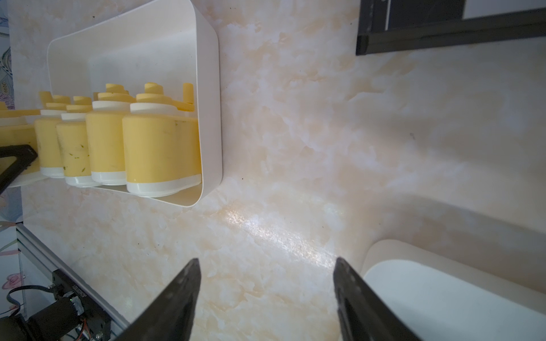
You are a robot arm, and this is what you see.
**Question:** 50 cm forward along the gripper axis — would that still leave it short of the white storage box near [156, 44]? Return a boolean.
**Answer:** False

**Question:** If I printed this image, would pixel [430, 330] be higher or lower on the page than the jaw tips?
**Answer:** Lower

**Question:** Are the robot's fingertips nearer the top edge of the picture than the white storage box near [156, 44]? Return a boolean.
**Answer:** False

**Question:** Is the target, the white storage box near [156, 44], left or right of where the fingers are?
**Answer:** Left

